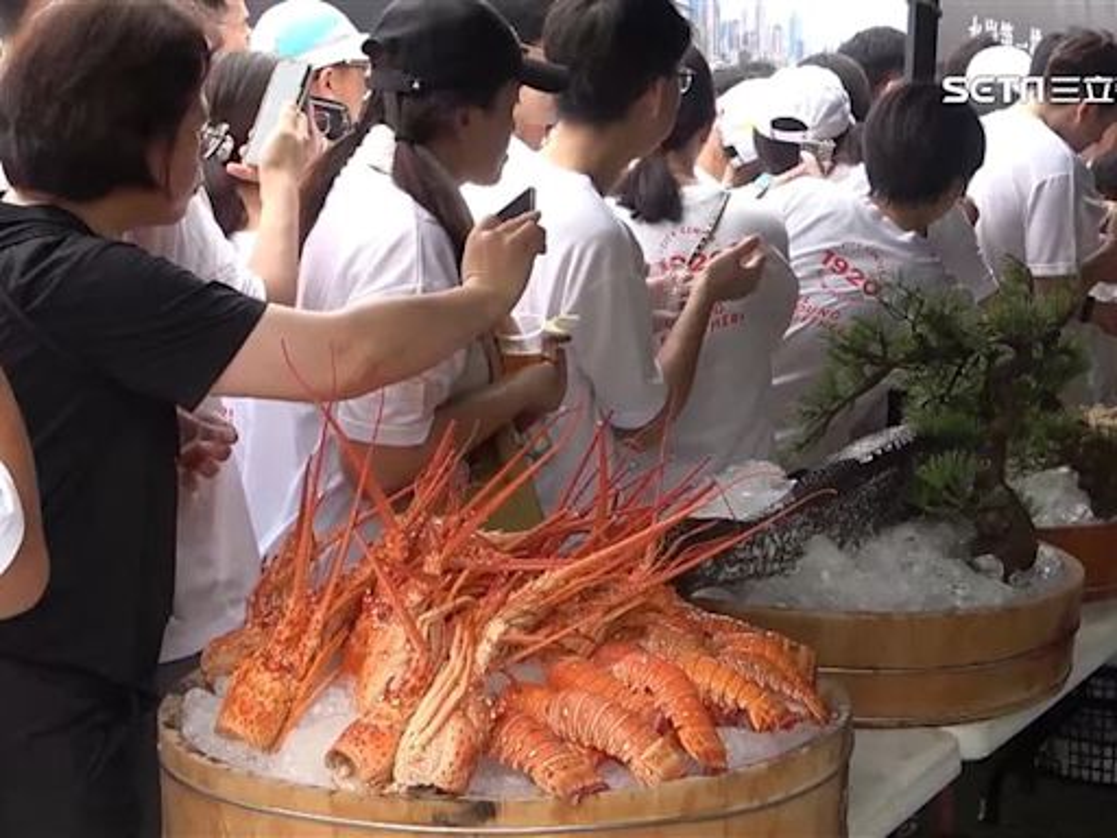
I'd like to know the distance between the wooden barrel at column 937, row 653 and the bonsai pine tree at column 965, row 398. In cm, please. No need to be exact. 57 centimetres
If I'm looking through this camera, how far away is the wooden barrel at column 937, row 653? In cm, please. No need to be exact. 438 centimetres
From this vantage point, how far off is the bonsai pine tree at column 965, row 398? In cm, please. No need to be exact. 473 centimetres
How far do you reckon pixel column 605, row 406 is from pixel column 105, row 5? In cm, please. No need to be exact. 161 centimetres
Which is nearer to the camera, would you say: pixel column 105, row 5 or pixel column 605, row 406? pixel column 105, row 5
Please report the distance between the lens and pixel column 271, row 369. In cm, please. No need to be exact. 397 centimetres
